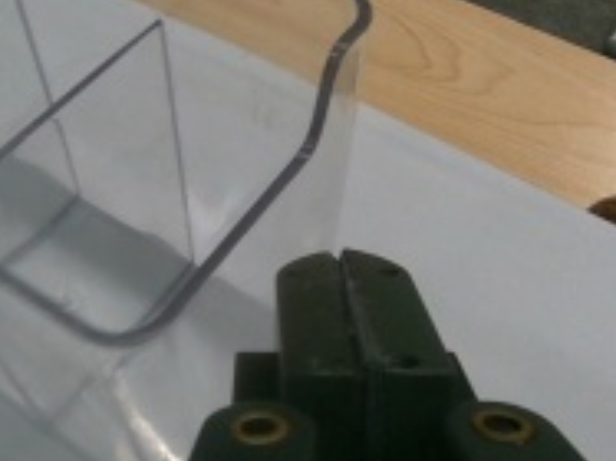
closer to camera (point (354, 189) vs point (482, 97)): Point (354, 189)
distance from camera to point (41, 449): 0.163 m
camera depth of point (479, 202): 0.216 m
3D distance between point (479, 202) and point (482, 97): 0.073 m
